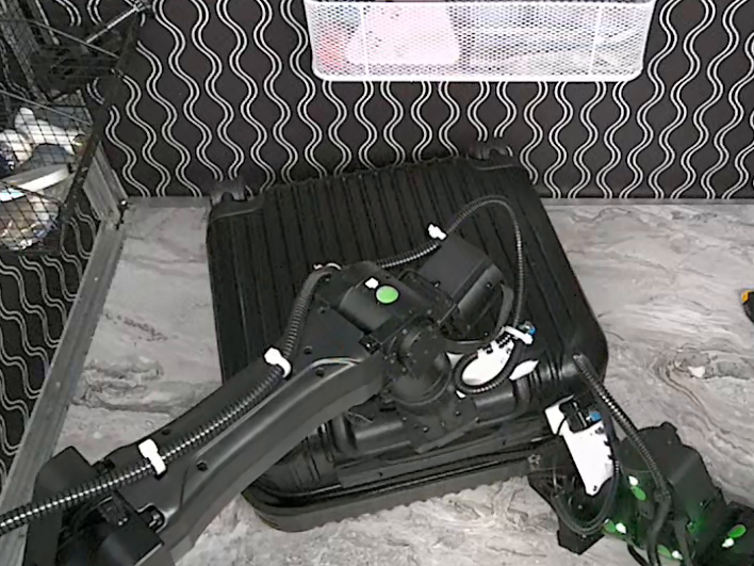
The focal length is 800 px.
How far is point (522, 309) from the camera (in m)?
0.71
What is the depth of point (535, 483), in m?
0.84
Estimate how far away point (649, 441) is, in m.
0.68
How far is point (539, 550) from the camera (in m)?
0.89
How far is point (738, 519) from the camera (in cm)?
67.5
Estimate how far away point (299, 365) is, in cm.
51.3
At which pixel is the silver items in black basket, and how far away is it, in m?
(29, 162), 0.873 m
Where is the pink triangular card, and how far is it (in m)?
(409, 25), 0.885 m
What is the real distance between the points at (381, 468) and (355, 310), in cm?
29.6
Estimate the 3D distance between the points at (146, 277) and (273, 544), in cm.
45.7
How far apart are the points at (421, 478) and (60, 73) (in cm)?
63.5
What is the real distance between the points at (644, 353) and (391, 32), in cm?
52.1
